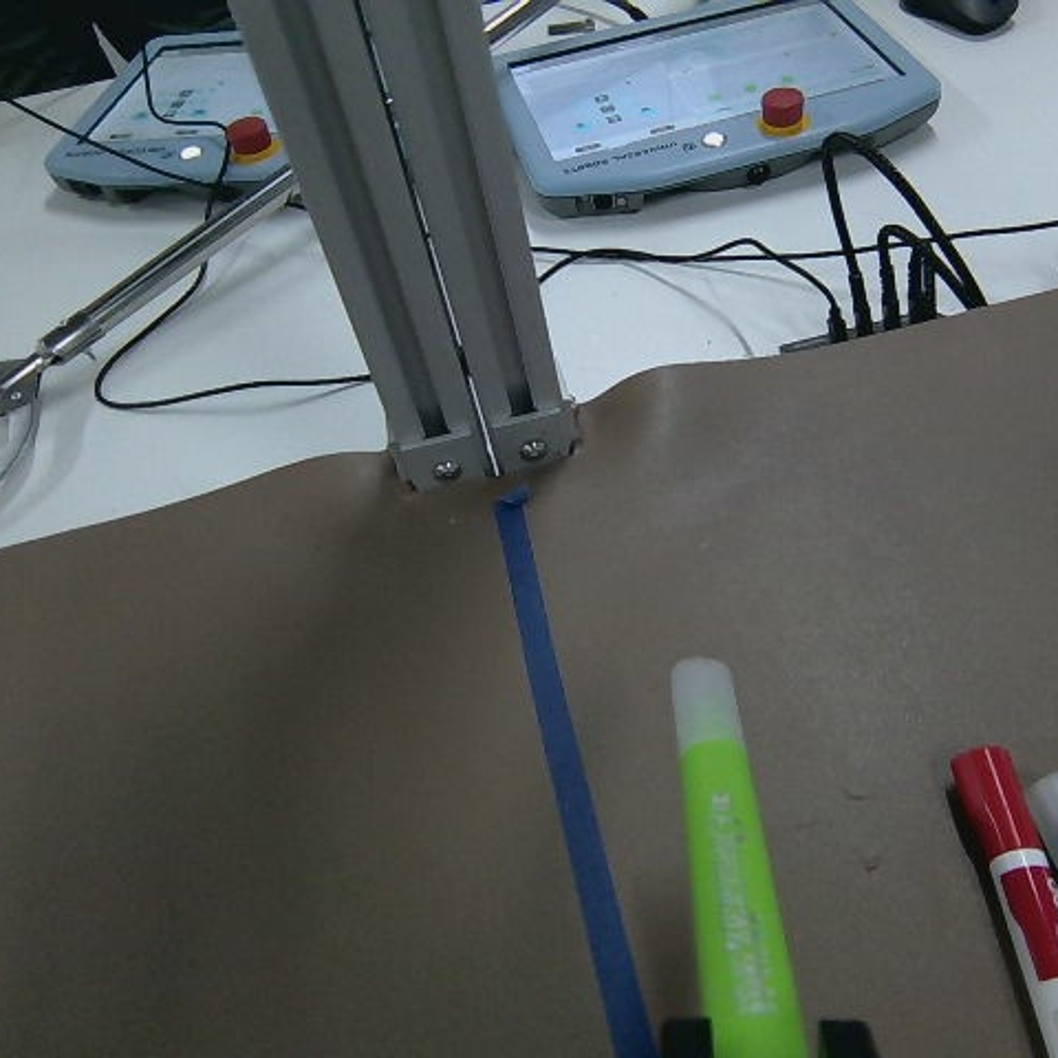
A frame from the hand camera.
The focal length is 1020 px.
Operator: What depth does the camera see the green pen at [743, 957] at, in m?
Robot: about 0.183 meters
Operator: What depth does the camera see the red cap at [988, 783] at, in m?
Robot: about 0.281 meters
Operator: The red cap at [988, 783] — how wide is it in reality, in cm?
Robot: about 1.6 centimeters
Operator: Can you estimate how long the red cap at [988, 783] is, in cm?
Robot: about 2.9 centimeters
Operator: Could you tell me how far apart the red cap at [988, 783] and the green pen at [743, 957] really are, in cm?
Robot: about 12.3 centimeters
